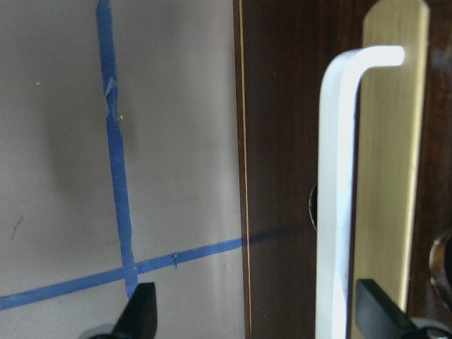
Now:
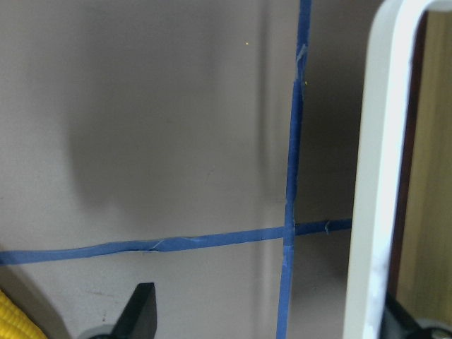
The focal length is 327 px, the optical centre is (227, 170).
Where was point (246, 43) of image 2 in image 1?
[37, 83]
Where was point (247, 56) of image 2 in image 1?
[41, 96]
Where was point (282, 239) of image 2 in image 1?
[123, 280]
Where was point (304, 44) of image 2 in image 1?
[112, 78]
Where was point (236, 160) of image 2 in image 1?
[48, 208]
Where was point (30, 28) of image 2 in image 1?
out of view
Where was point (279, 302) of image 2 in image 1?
out of view
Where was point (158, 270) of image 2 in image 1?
out of view
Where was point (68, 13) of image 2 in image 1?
out of view
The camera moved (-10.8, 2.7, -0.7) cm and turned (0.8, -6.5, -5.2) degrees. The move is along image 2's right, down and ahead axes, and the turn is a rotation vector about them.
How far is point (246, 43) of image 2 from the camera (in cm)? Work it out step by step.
Same point in image 1: (37, 83)
Lens distortion: small
With the camera's turn undone = (37, 83) rotated by (-0.8, 6.5, 5.2) degrees = (92, 78)
Disparity in x = 92 - 246 = -154 px
Pixels from centre = 92 - 227 = -135 px
Depth = (focal length * move right - pixels from centre * move ahead) / disparity = (327 * (-10.8) - (-135) * (-0.7)) / (-154) = (-3531.6 - 94.5) / (-154) = -3626.1 / (-154) = 23.5 cm
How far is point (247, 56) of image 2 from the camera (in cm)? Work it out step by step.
Same point in image 1: (41, 96)
Lens distortion: small
With the camera's turn undone = (41, 96) rotated by (-0.8, 6.5, 5.2) degrees = (94, 91)
Disparity in x = 94 - 247 = -153 px
Pixels from centre = 94 - 227 = -133 px
Depth = (focal length * move right - pixels from centre * move ahead) / disparity = (327 * (-10.8) - (-133) * (-0.7)) / (-153) = (-3531.6 - 93.1) / (-153) = -3624.7 / (-153) = 23.7 cm
